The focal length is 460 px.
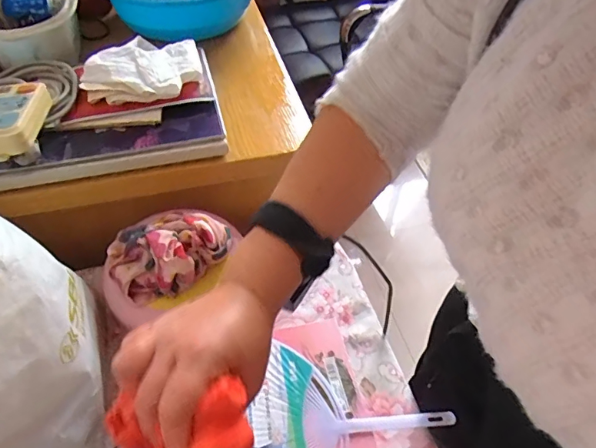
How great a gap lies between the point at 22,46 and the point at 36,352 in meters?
0.552

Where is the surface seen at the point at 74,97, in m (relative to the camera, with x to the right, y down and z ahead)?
(-0.328, -0.186, 0.641)

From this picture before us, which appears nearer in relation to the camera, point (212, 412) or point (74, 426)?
point (212, 412)

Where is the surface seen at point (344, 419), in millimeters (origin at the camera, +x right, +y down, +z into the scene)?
(50, 216, 523)

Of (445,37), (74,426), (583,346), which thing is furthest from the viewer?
(74,426)

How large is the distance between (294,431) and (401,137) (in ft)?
1.115

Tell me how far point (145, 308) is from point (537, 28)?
0.486 meters

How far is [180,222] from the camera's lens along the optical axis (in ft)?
1.918

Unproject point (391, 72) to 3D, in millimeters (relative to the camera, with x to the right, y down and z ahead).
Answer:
(65, -106, 321)

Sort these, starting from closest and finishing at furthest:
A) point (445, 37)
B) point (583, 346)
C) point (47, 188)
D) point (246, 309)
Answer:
point (583, 346) < point (445, 37) < point (246, 309) < point (47, 188)

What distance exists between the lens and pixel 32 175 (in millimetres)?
572

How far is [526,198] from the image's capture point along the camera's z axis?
0.222 meters

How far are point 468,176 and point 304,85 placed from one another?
4.210 feet

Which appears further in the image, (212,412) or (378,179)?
(378,179)

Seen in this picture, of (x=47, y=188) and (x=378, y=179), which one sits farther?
(x=47, y=188)

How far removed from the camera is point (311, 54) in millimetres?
1571

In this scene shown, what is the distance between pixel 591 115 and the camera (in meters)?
0.197

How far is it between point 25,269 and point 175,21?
0.576 m

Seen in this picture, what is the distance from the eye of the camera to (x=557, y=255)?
0.209 meters

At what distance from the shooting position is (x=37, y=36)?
69.6 centimetres

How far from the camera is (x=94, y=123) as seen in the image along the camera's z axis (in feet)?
2.057

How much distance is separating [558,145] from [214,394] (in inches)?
9.04

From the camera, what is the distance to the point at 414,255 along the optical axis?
4.360ft
